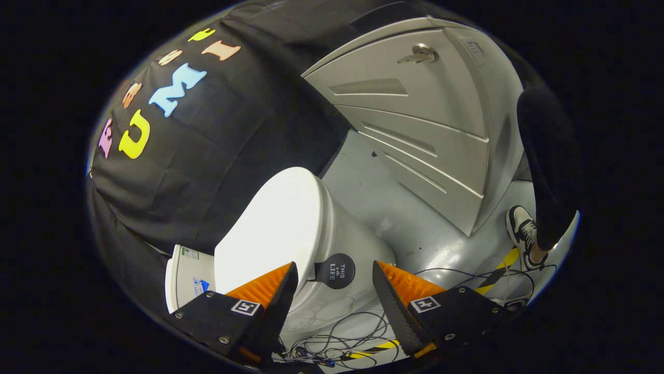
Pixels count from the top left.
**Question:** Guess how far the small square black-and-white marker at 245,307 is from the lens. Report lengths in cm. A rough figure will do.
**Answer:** 6 centimeters.

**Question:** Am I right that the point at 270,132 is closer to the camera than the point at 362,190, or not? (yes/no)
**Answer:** No.

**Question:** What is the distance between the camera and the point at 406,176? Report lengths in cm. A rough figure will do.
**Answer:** 41 centimeters.

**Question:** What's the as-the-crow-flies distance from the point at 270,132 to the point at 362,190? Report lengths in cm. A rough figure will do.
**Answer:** 63 centimeters.

